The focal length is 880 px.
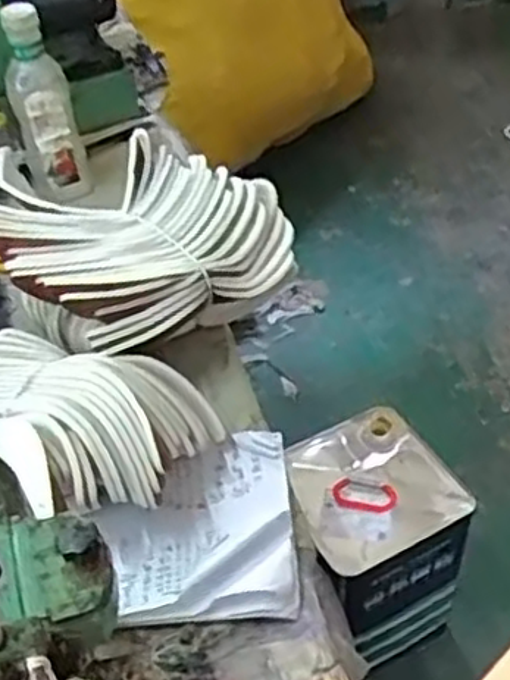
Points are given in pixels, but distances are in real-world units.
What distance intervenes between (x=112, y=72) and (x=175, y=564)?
81.2 centimetres

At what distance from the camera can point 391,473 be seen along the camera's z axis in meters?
1.251

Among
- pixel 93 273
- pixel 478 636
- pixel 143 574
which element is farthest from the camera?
pixel 478 636

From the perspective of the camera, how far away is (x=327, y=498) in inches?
48.07

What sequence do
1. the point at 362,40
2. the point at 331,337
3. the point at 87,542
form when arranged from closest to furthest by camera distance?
the point at 87,542
the point at 331,337
the point at 362,40

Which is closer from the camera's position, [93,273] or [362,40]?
[93,273]

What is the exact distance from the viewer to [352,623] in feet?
4.024

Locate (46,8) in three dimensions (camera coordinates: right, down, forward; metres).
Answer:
(-0.280, -0.445, 1.257)

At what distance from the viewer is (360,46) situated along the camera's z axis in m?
2.717

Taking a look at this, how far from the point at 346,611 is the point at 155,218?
62.5 centimetres

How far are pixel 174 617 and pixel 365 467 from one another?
61.9cm

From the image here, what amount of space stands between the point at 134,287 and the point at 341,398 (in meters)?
1.080

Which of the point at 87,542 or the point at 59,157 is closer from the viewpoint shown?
the point at 87,542

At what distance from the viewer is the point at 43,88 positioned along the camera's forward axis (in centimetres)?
113.3

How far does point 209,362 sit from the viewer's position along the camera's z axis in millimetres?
928

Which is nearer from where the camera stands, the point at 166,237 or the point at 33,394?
the point at 33,394

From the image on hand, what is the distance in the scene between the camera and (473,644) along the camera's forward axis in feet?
4.641

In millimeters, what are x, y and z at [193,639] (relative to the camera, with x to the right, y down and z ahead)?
(-49, 236, 674)

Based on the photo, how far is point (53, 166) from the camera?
3.818ft

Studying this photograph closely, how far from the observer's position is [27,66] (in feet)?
3.651

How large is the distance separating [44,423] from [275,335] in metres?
1.276

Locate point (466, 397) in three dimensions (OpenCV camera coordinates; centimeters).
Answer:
(44.7, 12.1, 182.7)

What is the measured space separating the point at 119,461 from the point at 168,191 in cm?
34.7
